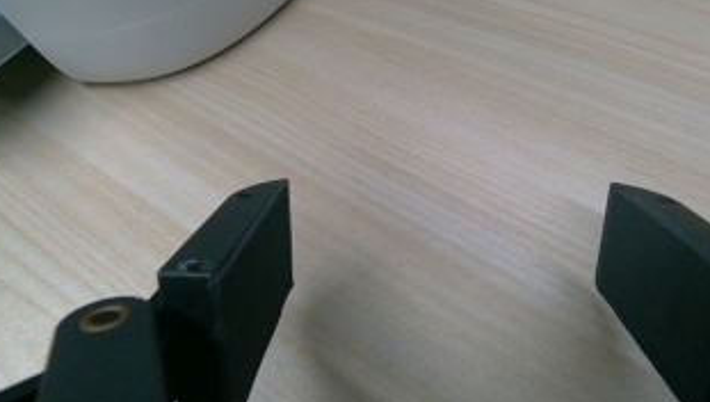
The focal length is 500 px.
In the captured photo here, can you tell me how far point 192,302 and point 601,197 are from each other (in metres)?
0.10

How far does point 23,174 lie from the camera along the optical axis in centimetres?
14.1

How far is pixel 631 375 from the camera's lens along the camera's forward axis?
0.312 ft

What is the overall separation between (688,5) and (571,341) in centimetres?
11.6

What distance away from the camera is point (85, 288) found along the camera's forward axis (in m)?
0.12

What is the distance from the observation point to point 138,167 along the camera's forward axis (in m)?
0.14

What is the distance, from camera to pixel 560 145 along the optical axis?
124mm

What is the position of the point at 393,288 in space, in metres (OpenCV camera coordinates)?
(0.009, 0.019, 0.111)

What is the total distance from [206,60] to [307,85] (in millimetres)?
35

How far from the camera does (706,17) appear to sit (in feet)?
0.46

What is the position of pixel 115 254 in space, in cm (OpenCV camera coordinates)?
(-5.7, 1.3, 12.5)

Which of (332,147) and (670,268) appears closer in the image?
(670,268)

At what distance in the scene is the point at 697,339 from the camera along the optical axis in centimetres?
6.5

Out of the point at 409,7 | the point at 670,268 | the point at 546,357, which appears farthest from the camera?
the point at 409,7

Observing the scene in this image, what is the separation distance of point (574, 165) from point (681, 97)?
0.130ft

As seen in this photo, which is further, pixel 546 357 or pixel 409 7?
pixel 409 7

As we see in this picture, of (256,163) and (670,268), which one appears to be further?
(256,163)

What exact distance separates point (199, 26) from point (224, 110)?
24mm

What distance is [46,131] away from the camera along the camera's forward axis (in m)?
0.15

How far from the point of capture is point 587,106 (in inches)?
5.07

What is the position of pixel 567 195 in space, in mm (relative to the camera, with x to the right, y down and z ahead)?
(52, -1, 117)

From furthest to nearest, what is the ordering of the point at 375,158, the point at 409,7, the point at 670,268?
the point at 409,7, the point at 375,158, the point at 670,268

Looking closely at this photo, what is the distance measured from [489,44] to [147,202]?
0.11m
